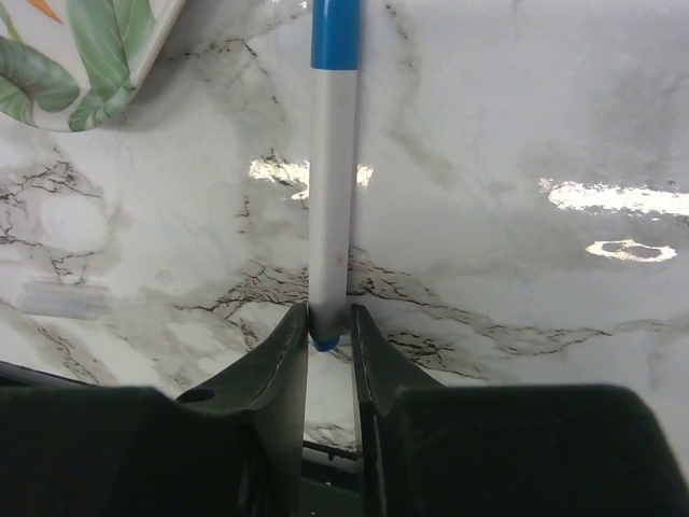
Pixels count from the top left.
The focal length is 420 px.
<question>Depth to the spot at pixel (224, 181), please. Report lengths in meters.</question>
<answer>0.144 meters</answer>
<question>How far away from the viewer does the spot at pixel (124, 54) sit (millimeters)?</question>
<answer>129 millimeters</answer>
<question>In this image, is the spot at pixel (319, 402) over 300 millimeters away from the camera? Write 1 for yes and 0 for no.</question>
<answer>0</answer>
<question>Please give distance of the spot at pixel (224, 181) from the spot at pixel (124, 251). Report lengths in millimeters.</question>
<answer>60 millimeters</answer>
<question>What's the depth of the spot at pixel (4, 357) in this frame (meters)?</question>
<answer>0.229 meters</answer>
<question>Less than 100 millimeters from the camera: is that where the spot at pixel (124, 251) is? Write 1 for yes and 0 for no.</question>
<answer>0</answer>
